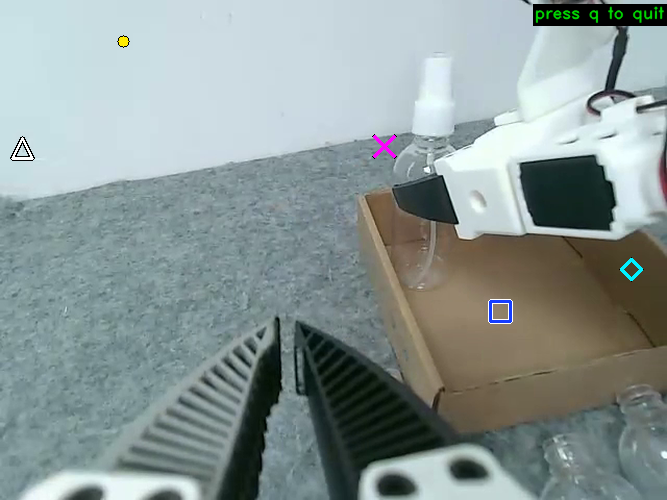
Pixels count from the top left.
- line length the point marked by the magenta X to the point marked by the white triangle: 42 centimeters.
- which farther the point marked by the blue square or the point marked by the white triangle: The point marked by the white triangle.
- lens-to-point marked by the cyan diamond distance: 34 centimeters.
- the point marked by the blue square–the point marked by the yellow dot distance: 46 centimeters.
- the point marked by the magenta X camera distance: 57 centimeters.
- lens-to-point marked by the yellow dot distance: 49 centimeters.
